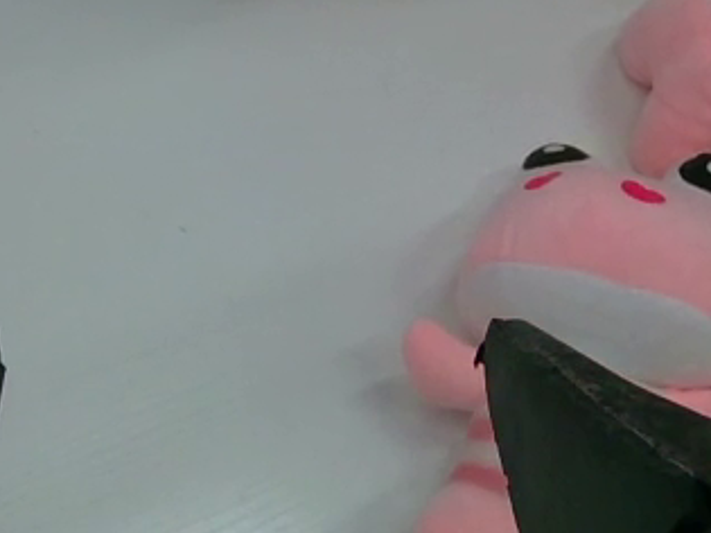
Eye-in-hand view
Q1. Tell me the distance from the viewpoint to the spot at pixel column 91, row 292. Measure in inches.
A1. About 16.0 inches.

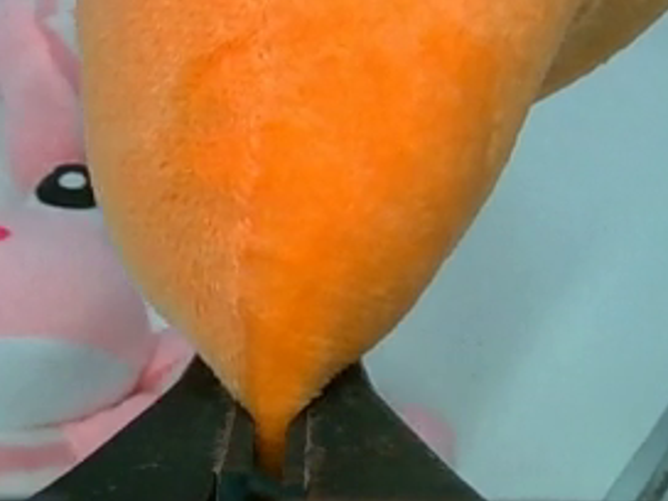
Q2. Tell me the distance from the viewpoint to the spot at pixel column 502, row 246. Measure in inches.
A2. About 18.7 inches.

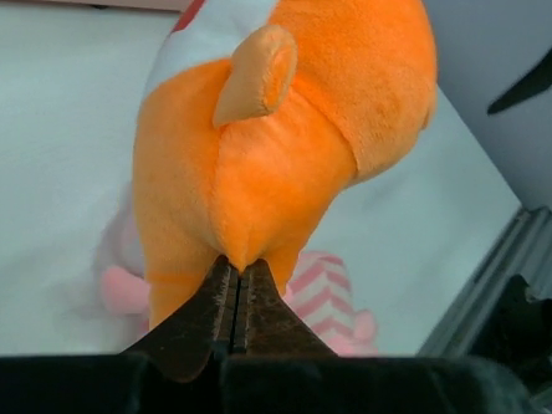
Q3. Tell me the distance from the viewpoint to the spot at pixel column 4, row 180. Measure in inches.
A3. About 13.6 inches.

